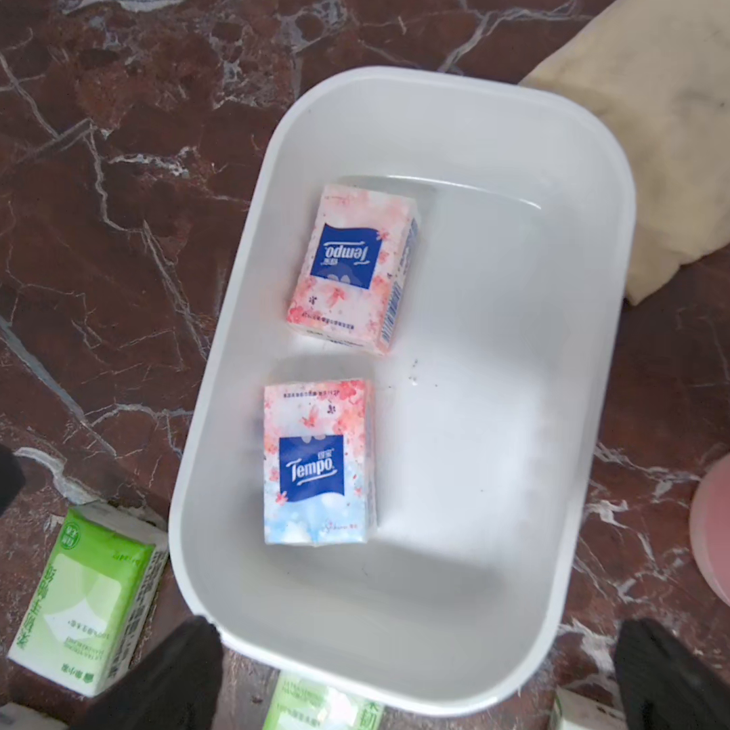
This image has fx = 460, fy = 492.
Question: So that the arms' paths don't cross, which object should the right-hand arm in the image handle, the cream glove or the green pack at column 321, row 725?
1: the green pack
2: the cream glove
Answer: 2

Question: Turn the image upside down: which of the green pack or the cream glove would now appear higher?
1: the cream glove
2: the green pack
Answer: 2

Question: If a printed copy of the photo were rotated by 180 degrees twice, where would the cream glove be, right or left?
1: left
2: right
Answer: 2

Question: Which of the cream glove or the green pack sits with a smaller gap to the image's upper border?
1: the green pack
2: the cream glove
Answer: 2

